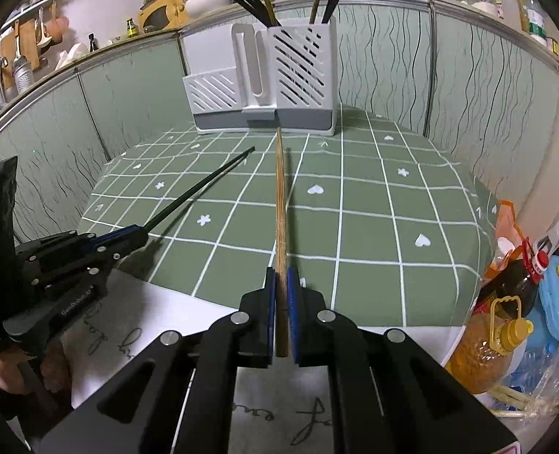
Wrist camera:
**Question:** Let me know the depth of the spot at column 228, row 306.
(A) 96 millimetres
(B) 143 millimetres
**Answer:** B

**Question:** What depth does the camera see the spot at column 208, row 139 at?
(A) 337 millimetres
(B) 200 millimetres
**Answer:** A

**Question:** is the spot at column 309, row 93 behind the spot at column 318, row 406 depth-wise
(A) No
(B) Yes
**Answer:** B

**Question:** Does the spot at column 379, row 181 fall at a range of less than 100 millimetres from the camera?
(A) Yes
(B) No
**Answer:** B

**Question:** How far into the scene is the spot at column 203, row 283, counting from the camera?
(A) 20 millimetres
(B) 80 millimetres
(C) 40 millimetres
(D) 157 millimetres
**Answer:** D

